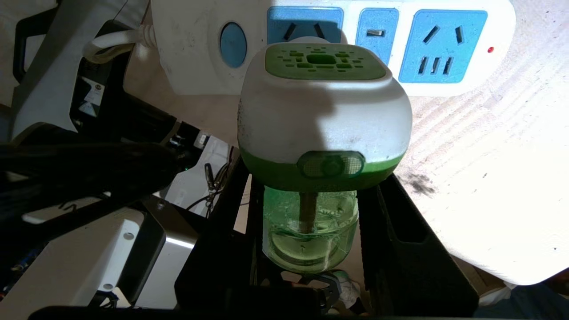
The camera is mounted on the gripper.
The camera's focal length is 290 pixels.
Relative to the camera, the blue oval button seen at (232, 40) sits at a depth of 163 mm.
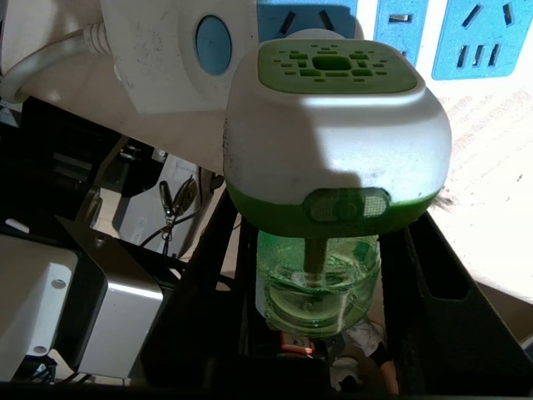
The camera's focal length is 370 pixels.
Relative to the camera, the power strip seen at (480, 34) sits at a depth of 171 mm.
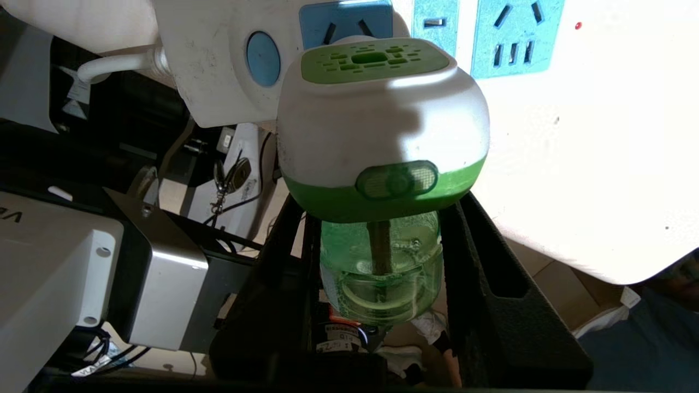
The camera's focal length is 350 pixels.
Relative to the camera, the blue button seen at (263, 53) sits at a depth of 163 mm.
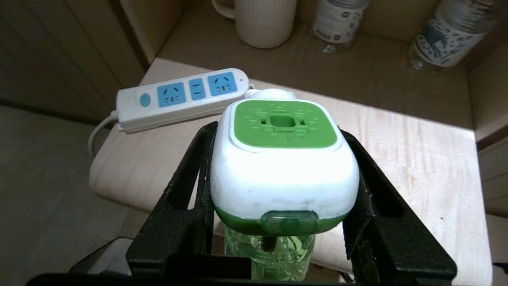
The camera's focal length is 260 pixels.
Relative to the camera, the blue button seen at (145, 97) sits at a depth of 341 mm.
